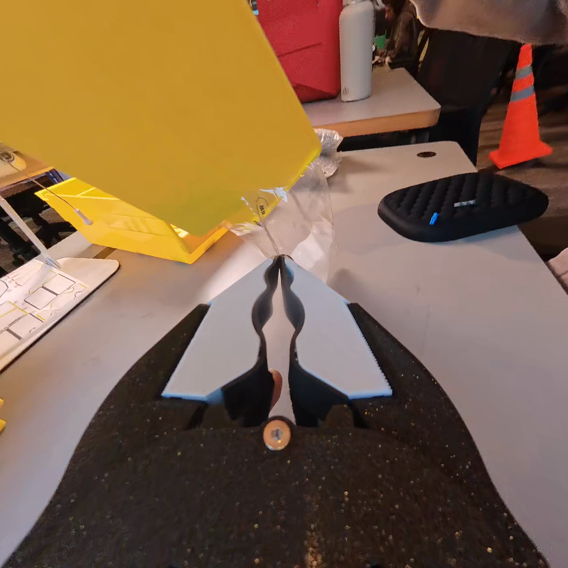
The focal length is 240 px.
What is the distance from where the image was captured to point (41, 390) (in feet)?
0.745

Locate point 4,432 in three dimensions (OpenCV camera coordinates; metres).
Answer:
(-0.237, 0.126, 0.202)

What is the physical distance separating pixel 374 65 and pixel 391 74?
235.1 centimetres

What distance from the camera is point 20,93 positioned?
8.4 cm

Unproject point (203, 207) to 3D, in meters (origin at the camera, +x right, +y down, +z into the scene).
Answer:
(-0.051, -0.049, 0.152)

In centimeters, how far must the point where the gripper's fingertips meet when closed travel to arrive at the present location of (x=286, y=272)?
3.1

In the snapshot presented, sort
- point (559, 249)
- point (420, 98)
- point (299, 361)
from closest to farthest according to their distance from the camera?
1. point (299, 361)
2. point (559, 249)
3. point (420, 98)

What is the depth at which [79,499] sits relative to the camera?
0.150 ft

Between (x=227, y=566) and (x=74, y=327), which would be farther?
(x=74, y=327)

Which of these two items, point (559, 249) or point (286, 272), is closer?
point (286, 272)

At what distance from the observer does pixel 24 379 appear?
24.0cm

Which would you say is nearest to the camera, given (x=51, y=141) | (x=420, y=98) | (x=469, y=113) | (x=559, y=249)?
(x=51, y=141)

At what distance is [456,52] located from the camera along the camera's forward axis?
83.2 centimetres

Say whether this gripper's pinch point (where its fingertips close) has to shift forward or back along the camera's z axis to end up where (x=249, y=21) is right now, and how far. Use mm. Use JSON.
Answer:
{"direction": "back", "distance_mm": 64}

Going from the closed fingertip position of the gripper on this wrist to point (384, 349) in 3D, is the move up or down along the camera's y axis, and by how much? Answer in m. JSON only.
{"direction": "down", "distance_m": 0.036}

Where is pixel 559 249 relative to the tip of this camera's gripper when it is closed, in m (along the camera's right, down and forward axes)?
(0.358, -0.030, 0.157)

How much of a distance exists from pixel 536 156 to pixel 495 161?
23.0 cm

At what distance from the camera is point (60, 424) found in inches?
7.83

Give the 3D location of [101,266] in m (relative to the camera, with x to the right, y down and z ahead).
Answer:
(-0.286, -0.028, 0.374)

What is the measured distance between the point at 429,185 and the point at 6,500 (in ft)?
1.743

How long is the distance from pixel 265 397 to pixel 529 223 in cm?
41.4

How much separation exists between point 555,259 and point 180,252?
421 mm

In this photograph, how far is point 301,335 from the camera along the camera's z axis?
8.2 cm

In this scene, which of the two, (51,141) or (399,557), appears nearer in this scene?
(399,557)

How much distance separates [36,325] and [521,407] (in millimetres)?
474

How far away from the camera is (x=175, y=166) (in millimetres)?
125

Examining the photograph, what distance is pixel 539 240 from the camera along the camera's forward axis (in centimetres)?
31.4
